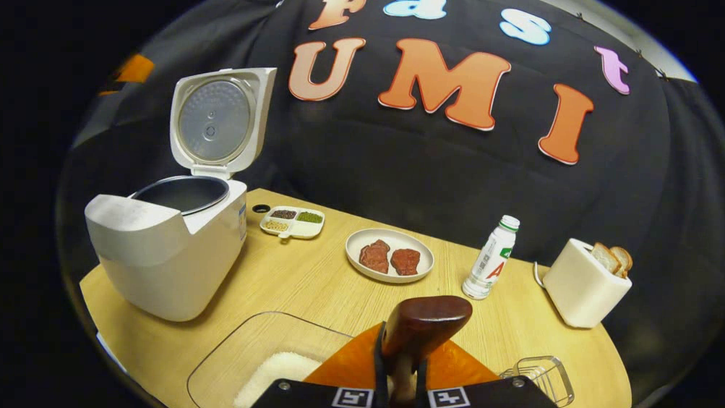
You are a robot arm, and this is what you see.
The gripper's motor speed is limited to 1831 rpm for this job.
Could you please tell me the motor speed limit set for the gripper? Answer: 1831 rpm
Give me the depth of the spot at (576,145). (Unit: inches) A rough figure will do. Answer: 19
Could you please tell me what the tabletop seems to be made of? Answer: Light-coloured wood
Estimate how far from the lens the light wooden table at (309,285) is. (Unit: inches) A rough figure will do. Answer: 16
distance from the spot at (363,364) to the light wooden table at (309,285), in inches? A rough figure will do. Answer: 13
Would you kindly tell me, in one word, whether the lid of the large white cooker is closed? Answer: No
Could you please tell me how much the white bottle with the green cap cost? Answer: Can't tell from the photo
Tell me the distance between the spot at (516,378) and the spot at (218,165). (Unit: inches) A rough figure will do. Answer: 22
